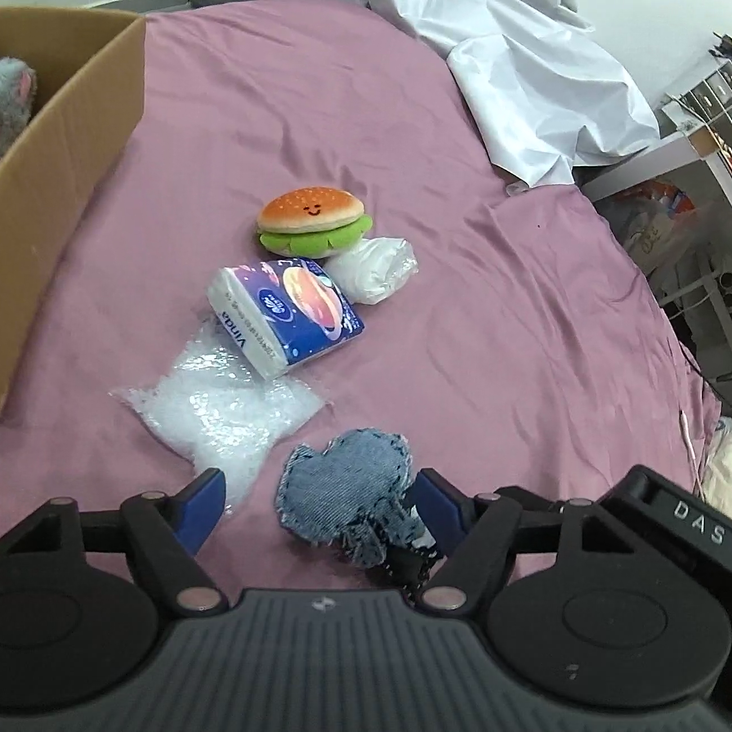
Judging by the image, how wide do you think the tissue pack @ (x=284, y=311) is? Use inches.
I'd put it at 1.8 inches.
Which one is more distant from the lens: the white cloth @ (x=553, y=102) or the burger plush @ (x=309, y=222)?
The white cloth is farther.
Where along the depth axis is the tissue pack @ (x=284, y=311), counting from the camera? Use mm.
I'd say 171 millimeters.
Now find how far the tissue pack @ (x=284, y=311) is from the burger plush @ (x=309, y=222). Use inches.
Looks like 2.3 inches.
